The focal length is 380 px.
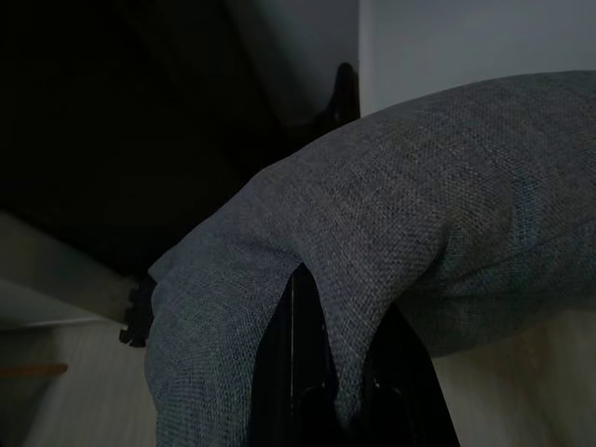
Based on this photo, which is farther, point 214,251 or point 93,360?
point 93,360

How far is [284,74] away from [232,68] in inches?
6.32

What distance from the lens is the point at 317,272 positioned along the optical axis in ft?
0.27

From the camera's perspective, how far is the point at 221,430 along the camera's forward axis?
0.292 ft

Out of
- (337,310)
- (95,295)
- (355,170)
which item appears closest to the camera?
(337,310)

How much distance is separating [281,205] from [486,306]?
2.69 inches

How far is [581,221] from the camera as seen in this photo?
99 mm

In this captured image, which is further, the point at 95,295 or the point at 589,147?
the point at 95,295

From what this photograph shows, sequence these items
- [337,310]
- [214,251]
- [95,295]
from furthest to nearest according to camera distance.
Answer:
1. [95,295]
2. [214,251]
3. [337,310]

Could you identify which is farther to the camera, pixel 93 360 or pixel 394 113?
pixel 93 360

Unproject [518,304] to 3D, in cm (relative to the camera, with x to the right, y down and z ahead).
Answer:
(6.5, 2.5, 11.2)

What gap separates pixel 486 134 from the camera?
0.10m

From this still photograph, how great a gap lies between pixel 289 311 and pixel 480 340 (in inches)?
3.22

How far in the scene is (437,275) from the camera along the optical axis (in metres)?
0.09

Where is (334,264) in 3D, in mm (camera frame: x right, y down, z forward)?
(8, 10, 80)

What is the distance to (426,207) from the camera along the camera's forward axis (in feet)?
0.28

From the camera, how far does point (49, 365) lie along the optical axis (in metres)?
0.96

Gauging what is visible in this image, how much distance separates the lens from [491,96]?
0.12 m

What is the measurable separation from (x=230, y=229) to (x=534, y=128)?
10.5 cm

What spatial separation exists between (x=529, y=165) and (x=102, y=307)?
86.6 cm

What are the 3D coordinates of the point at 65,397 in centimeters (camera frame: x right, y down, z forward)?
(-55.9, 42.8, 90.1)

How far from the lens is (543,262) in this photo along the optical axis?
0.10 meters

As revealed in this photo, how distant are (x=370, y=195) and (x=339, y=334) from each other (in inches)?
1.38
